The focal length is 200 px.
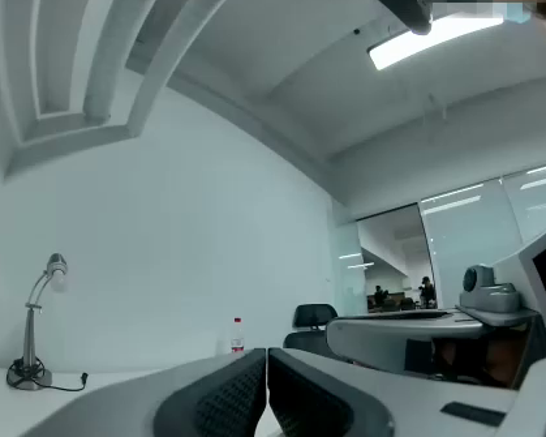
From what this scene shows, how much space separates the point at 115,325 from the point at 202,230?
2.028 feet

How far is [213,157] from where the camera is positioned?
1.242 meters

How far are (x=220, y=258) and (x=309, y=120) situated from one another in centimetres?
229.4

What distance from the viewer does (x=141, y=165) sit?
0.876 meters

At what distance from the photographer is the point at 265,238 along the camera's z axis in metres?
1.361

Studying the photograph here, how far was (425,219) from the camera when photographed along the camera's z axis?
211.4 centimetres

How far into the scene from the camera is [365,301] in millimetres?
2300

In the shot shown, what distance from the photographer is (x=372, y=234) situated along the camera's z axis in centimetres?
314.5

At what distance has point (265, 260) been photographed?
1294 mm

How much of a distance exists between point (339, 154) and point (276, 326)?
276.6 centimetres

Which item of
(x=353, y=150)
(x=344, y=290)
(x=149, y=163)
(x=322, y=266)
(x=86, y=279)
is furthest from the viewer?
(x=353, y=150)

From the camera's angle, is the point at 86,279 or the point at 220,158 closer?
the point at 86,279

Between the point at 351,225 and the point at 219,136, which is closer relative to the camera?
the point at 219,136

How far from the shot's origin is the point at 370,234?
3.136 metres

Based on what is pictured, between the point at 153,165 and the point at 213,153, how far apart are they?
421 millimetres

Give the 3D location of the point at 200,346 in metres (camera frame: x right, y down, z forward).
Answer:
(-0.354, 0.606, 0.784)

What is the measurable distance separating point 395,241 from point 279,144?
2.580 metres

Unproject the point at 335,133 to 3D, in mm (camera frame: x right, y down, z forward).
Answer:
(892, -1237, 2751)

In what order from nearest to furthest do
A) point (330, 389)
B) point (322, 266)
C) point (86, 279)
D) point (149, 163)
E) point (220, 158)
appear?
point (330, 389) → point (86, 279) → point (149, 163) → point (220, 158) → point (322, 266)

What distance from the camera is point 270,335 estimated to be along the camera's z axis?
1113 millimetres

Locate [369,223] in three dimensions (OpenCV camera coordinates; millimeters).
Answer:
(1465, 48, 2854)

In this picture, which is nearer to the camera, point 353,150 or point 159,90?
point 159,90

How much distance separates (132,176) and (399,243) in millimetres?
3704
